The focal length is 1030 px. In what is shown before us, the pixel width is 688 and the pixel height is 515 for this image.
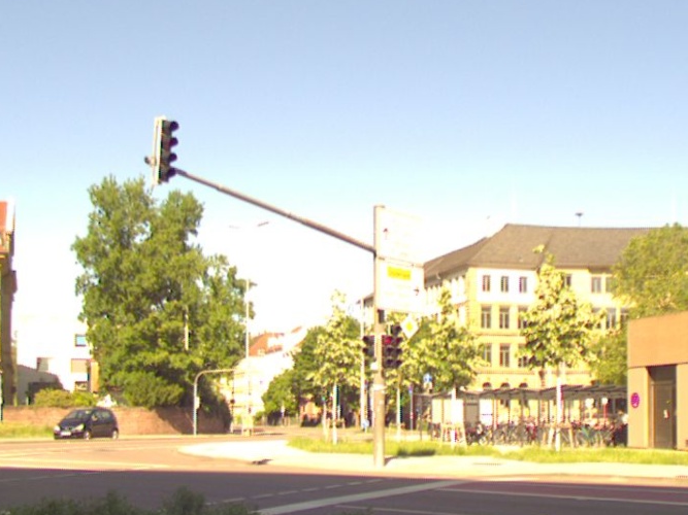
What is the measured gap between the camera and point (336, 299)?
4086 centimetres

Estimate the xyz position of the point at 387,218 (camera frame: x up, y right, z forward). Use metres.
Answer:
(0.86, 1.01, 25.15)

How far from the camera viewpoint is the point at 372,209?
991 inches

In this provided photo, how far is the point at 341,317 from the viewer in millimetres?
40475

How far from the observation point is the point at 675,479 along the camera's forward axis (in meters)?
19.7

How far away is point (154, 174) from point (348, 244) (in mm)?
6758

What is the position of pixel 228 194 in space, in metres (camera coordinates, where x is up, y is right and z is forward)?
(1.17, -2.29, 20.35)

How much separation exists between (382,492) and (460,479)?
421 cm

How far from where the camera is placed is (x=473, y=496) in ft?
51.5

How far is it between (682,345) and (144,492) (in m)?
23.0

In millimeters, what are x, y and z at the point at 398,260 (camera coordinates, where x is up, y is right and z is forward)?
(-91, 1316, 25374)

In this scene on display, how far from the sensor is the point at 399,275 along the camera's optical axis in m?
25.3

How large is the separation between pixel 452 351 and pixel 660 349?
706 cm

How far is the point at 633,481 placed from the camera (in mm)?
20122

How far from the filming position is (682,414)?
3424 centimetres

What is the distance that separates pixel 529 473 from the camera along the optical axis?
2180cm
